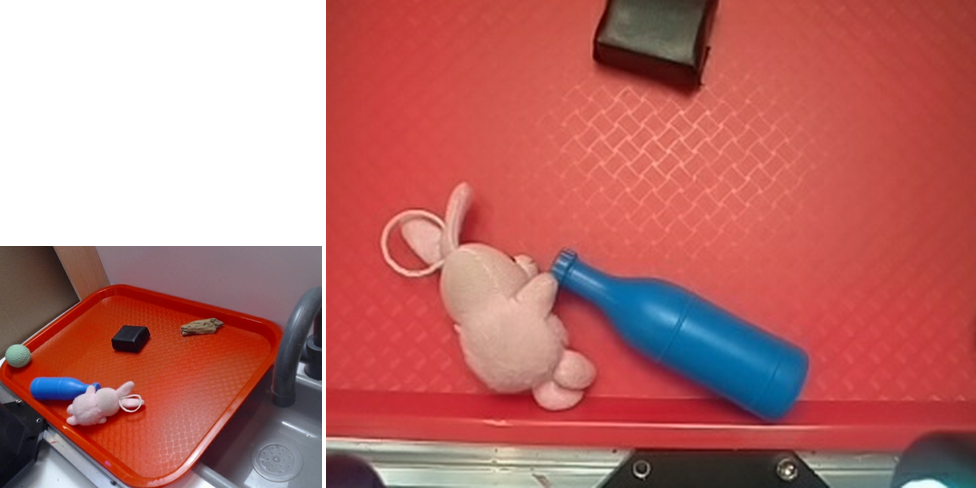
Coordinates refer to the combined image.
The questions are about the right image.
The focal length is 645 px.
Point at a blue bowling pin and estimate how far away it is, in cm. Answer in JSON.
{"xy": [681, 339], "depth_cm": 26.6}
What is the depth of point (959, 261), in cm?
28.7
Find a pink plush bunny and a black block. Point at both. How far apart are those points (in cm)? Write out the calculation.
Pink plush bunny: at (500, 309), depth ≈ 27.0 cm
Black block: at (657, 22), depth ≈ 28.2 cm
Gap across the image ≈ 14.3 cm
Depth gap = 28.2 - 27.0 = 1.2 cm
Distance = √(gap across the image² + depth gap²) = √(14.3² + 1.2²) = 14.4 cm
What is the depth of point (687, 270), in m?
0.290
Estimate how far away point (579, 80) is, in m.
0.297
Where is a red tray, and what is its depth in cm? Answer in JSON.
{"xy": [908, 137], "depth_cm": 29.1}
